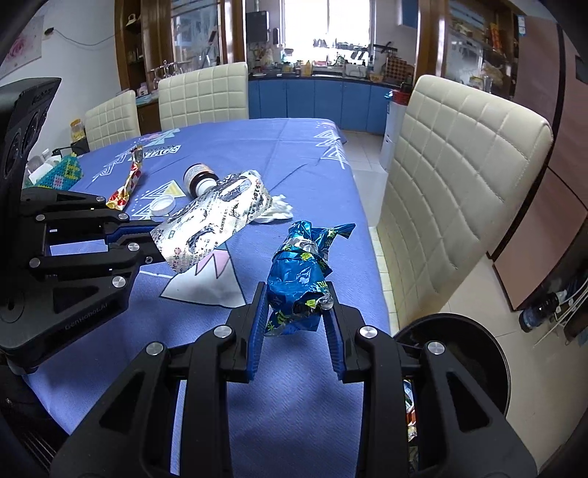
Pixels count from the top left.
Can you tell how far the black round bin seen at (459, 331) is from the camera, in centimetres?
23.4 cm

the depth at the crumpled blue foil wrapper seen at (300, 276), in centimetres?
10.6 cm

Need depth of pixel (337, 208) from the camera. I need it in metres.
0.286 m

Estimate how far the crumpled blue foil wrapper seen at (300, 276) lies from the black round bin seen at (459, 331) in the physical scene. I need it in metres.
0.286 m

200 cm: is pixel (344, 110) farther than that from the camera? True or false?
true

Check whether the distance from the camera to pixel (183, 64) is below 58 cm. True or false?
false

